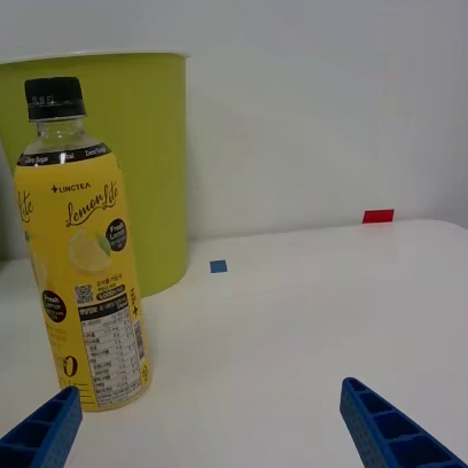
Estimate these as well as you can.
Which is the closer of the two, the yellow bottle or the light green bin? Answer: Closer: the yellow bottle
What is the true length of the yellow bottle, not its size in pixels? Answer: Best guess, 203 mm.
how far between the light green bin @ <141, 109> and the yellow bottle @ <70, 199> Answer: Just about 187 mm.
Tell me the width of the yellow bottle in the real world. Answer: I'd estimate 60 mm.
